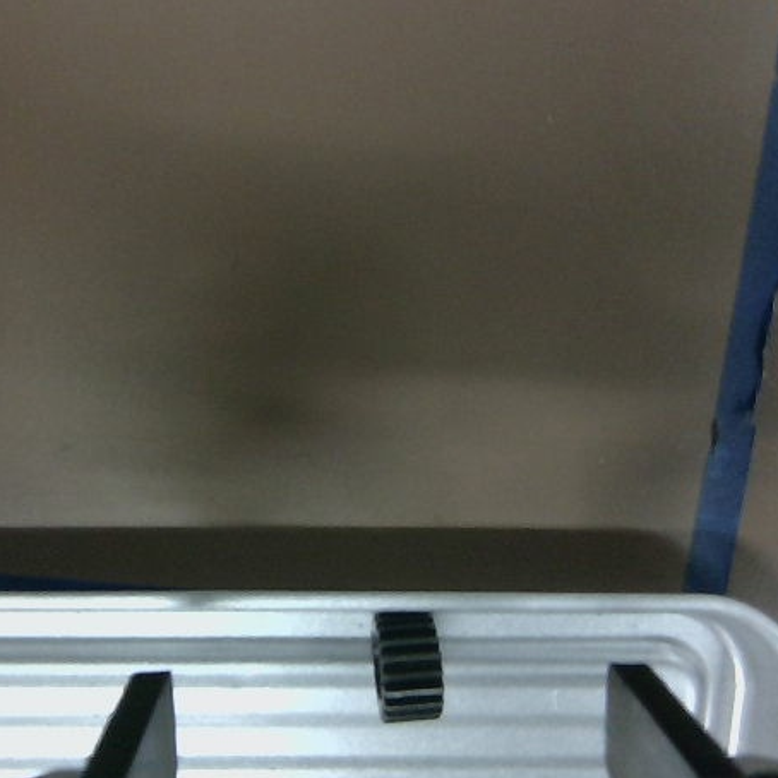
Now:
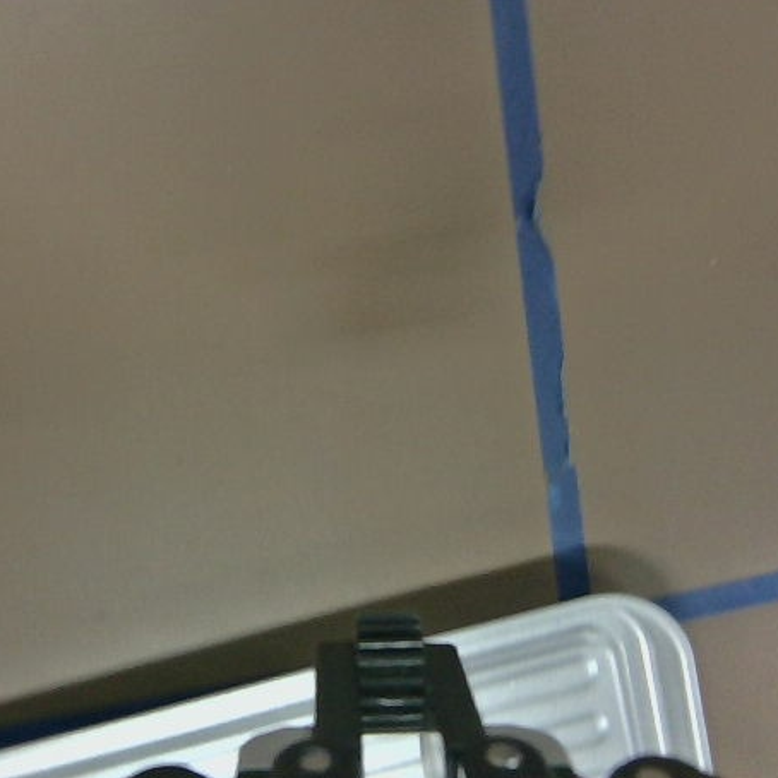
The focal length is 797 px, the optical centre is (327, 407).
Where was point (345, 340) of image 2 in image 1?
[511, 158]
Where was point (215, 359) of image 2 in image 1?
[329, 129]
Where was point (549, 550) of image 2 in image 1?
[686, 532]
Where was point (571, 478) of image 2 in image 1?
[746, 443]
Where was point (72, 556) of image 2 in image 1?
[49, 348]
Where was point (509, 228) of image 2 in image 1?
[774, 74]
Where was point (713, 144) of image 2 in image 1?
out of view
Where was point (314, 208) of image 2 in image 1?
out of view
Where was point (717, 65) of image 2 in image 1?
out of view
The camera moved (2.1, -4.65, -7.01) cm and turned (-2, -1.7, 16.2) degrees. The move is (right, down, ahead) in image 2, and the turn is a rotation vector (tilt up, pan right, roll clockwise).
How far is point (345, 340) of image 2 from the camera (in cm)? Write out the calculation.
Match in image 1: (511, 158)
Lens distortion: small
Corrected for the turn = (511, 158) rotated by (2, 1.7, -16.2) degrees = (456, 80)
Shift in y = 80 − 340 = -260 px
Pixels from centre = 80 − 407 = -327 px
Depth = (focal length × move down − pixels from centre × move ahead) / shift = (797 × (-4.65) − (-327) × (-7.01)) / (-260) = (-3706.05 − 2292.27) / (-260) = -5998.32 / (-260) = 23.1 cm
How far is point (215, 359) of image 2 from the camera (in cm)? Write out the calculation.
Match in image 1: (329, 129)
Lens distortion: small
Corrected for the turn = (329, 129) rotated by (2, 1.7, -16.2) degrees = (270, 105)
Shift in y = 105 − 359 = -254 px
Pixels from centre = 105 − 407 = -302 px
Depth = (focal length × move down − pixels from centre × move ahead) / shift = (797 × (-4.65) − (-302) × (-7.01)) / (-254) = (-3706.05 − 2117.02) / (-254) = -5823.07 / (-254) = 22.9 cm
